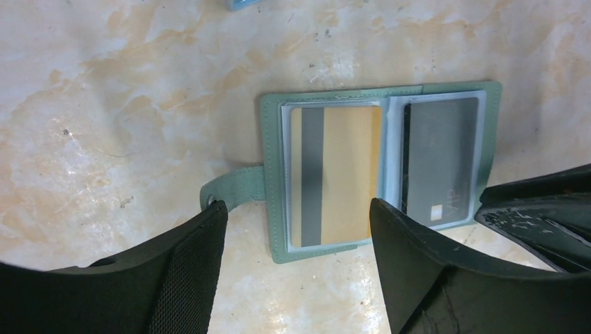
- What's the sideways correction so the jaws line up with the gold card at column 348, row 174?
- Right: 3.0 cm.
- In 3D, how far are the fingertips from the dark grey card at column 439, row 160?
- Around 10.9 cm.
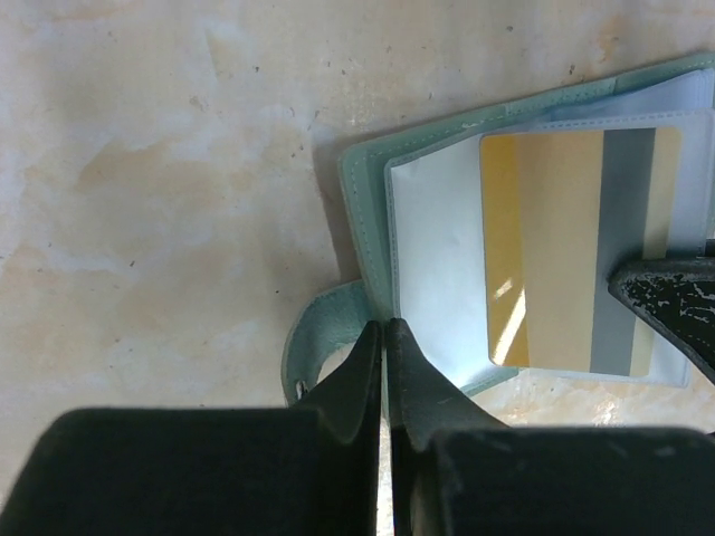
- What's the sideways correction so the jaws line up with the card holder at column 362, row 201?
- Left: 0.7 cm.
- In 3D, how far are the fingertips from the credit card at column 566, row 247?
- Around 6.2 cm.
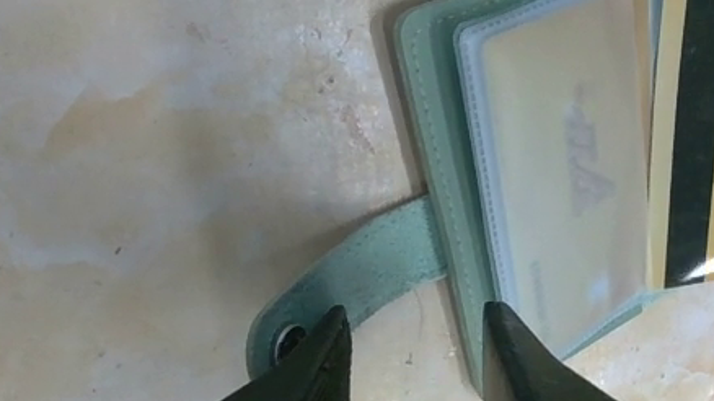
- What's the sideways correction so the jaws line up with the pale gold card at column 566, row 163?
- Right: 3.6 cm.
- In 3D, how far are the fingertips from the strap at column 362, row 279?
- Around 1.9 cm.
